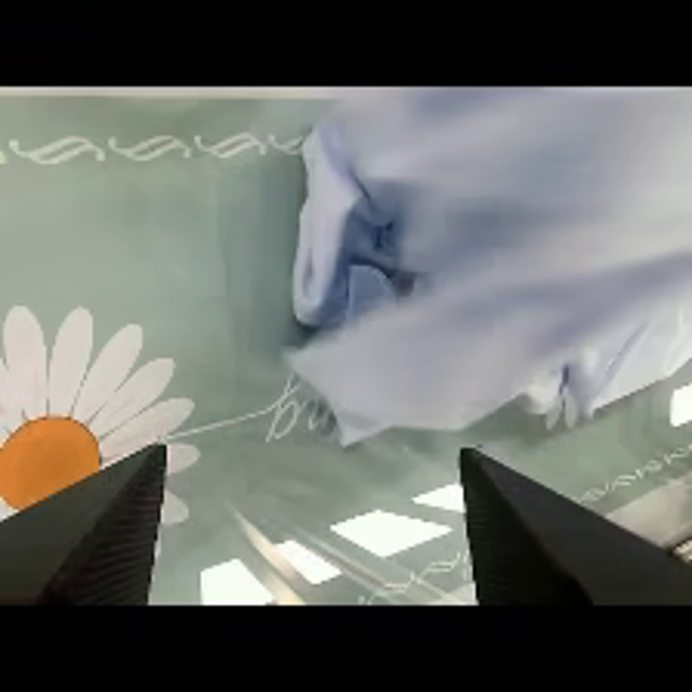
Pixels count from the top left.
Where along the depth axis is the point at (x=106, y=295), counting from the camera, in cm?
Estimated at 28.2 cm.
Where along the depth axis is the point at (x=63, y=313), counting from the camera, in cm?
Estimated at 27.3 cm.
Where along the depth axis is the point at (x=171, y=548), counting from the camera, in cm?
Estimated at 31.2 cm.
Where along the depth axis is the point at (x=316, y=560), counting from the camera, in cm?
Estimated at 36.0 cm.
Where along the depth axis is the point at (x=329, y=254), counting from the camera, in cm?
Estimated at 33.8 cm.
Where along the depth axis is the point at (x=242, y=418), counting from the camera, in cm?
Estimated at 32.5 cm.
